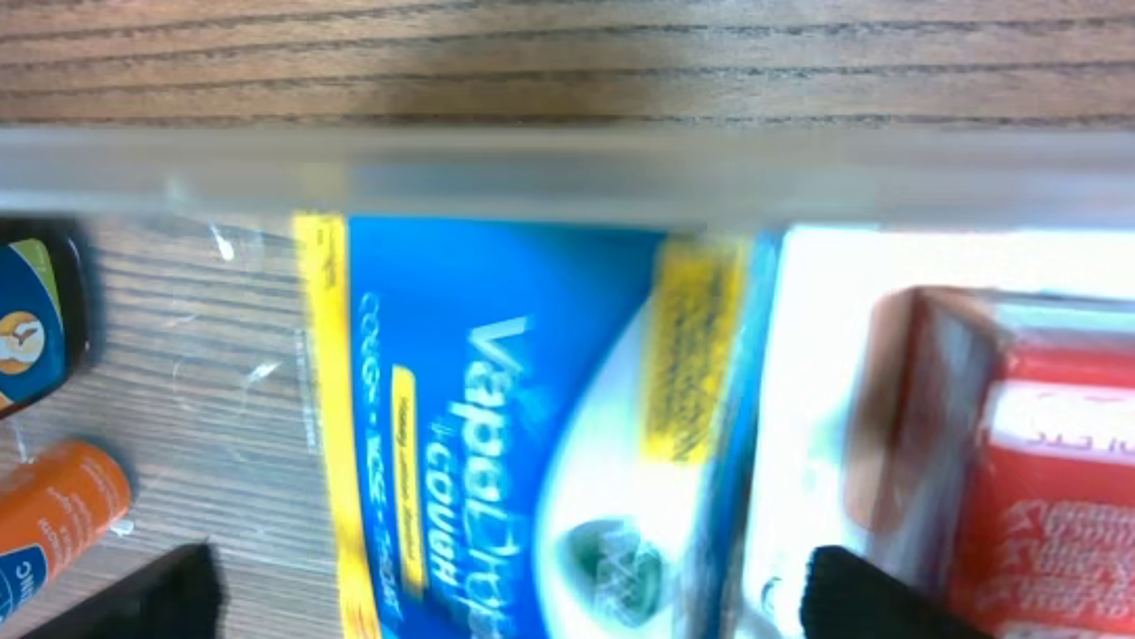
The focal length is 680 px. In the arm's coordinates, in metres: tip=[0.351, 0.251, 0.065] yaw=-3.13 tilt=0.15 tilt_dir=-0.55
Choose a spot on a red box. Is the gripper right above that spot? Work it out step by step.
Red box: at (1033, 443)
Going straight down, the gripper lands at: (519, 484)
Offset right in the image: about 0.063 m
Offset up in the image: about 0.026 m
Image right, in the arm's axes = (cos(yaw), sin(yaw)) = (cos(-3.13), sin(-3.13)) = (-1.000, -0.012)
Image up, in the arm's axes = (-sin(yaw), cos(yaw)) = (0.012, -1.000)
Move = offset right * image right + offset up * image up = 0.063 * (-1.000, -0.012) + 0.026 * (0.012, -1.000) = (-0.063, -0.027) m
New position = tip + move = (0.351, 0.251) + (-0.063, -0.027) = (0.288, 0.224) m
Length of the move = sqrt((-0.063)^2 + (-0.027)^2) = 0.069 m
Lined up (within 0.02 m)? 0.069 >= 0.02, so no
